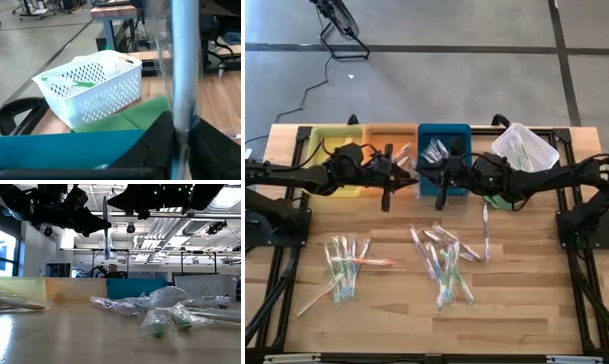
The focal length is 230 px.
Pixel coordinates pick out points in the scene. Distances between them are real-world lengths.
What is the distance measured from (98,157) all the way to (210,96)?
28.1 cm

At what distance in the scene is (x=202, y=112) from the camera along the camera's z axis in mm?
442

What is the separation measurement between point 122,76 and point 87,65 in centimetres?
14.7

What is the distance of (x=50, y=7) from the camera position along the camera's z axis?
598.7 cm

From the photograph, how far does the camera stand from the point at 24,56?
12.768ft

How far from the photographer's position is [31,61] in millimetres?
3650

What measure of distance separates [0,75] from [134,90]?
329.8cm

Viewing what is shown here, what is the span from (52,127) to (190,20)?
1.508ft

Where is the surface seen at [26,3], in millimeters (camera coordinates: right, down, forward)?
(-2144, -2021, 5633)

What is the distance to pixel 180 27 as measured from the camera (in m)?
0.074

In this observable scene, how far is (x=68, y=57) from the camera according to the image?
3.529 metres

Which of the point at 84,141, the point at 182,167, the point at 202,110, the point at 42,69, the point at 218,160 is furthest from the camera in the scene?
the point at 42,69

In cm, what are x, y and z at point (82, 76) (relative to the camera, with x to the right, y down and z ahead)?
(-8.7, -3.3, 56.5)

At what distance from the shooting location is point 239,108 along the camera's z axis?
0.429 metres

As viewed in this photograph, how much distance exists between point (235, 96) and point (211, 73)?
0.122m

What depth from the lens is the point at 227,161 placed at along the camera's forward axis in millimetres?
58

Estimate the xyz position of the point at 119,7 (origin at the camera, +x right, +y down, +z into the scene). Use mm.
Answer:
(-4, -591, 1630)

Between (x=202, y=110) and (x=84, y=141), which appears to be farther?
(x=202, y=110)

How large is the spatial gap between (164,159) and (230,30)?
7.279 feet

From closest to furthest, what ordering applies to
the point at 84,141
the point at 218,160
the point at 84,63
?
the point at 218,160, the point at 84,141, the point at 84,63

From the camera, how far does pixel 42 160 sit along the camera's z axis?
37.8 centimetres

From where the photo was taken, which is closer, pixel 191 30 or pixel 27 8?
pixel 191 30
